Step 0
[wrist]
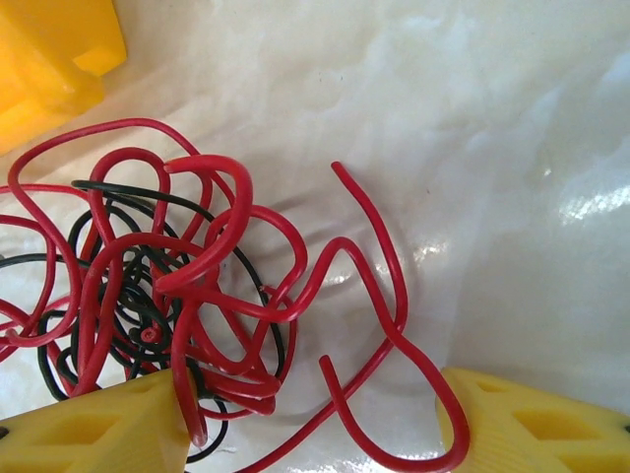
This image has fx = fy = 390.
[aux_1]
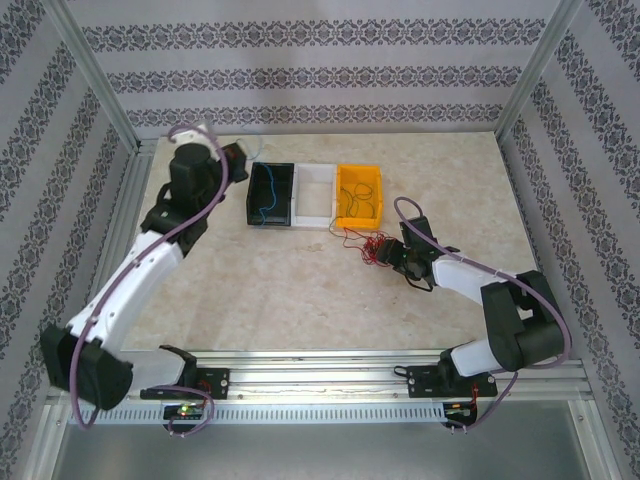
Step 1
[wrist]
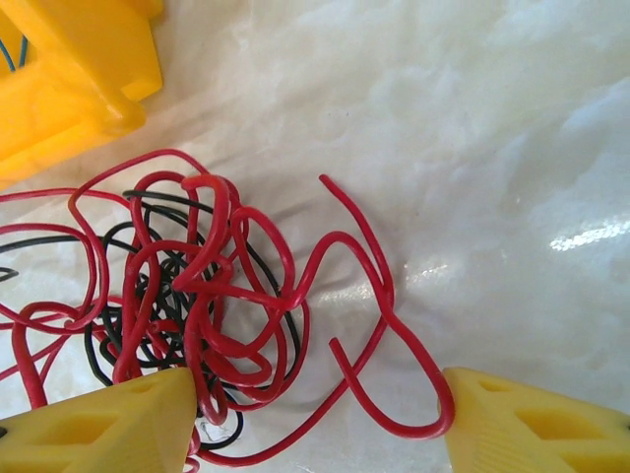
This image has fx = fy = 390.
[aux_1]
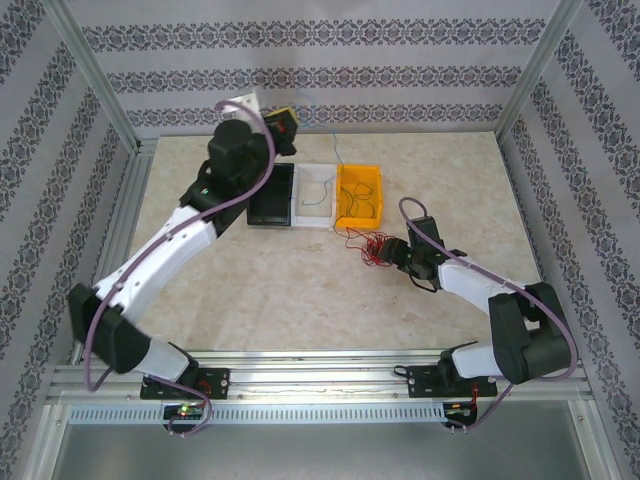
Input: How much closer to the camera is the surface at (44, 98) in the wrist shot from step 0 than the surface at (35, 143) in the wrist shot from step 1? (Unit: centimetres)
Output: 2.8
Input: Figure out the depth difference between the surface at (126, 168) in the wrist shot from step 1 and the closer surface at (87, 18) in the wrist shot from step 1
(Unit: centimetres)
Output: 4.6
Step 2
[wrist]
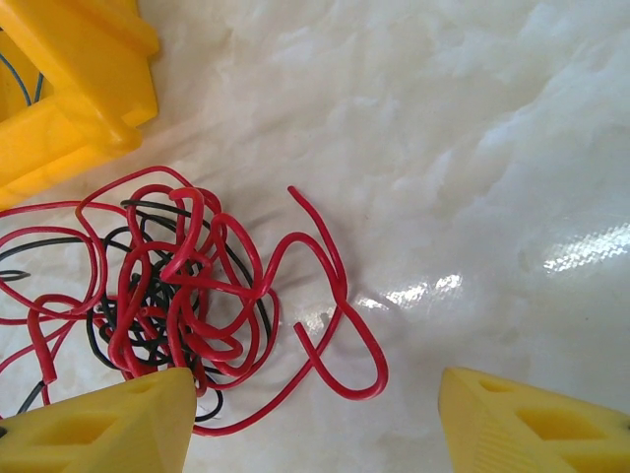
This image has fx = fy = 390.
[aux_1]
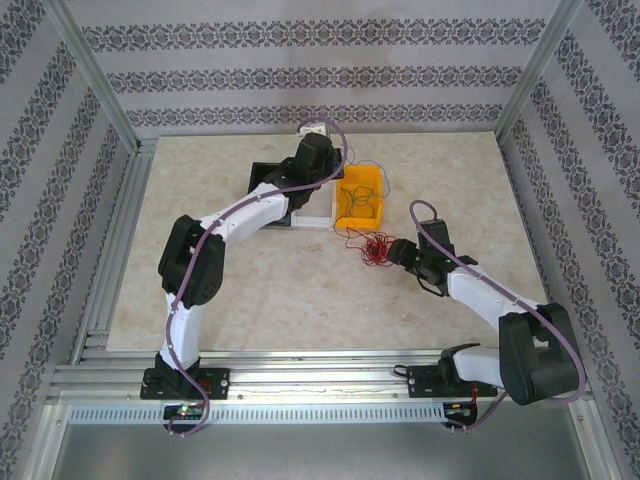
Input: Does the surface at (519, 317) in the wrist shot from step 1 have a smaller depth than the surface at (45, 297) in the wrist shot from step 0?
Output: yes
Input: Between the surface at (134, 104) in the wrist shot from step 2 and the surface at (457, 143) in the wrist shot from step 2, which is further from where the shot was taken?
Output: surface at (134, 104) in the wrist shot from step 2
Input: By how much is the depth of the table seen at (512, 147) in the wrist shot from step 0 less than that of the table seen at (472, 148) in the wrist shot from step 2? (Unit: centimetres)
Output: 3.3
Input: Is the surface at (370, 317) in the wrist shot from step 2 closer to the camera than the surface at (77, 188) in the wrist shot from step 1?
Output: yes
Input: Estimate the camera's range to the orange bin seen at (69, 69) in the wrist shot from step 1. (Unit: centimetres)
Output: 10.4
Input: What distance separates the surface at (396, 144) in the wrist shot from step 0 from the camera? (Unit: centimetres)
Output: 9.7
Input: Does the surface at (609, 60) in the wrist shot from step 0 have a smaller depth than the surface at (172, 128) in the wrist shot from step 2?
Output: yes
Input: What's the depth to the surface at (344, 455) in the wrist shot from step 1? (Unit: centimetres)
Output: 11.9
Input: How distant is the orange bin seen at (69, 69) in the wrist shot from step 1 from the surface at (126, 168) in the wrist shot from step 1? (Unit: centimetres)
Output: 5.5
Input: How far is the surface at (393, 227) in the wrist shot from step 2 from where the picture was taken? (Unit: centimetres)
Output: 12.9
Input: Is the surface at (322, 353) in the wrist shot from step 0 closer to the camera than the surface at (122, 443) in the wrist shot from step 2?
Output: no
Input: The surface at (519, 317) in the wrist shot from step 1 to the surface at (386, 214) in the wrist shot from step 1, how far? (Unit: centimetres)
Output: 4.5
